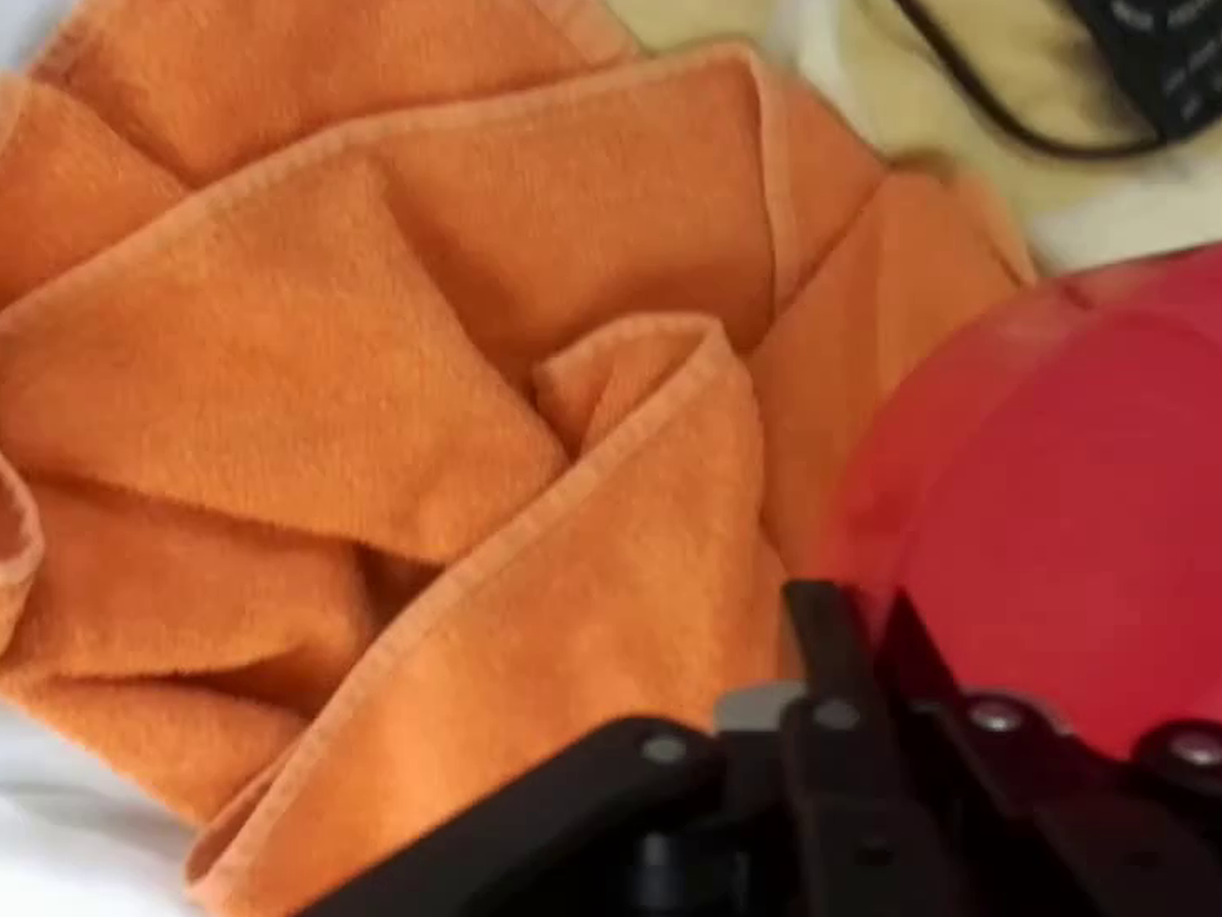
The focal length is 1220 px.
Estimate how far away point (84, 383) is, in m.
0.289
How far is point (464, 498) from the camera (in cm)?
31.2
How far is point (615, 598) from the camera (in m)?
0.305
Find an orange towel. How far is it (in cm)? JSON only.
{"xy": [379, 333], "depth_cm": 29.8}
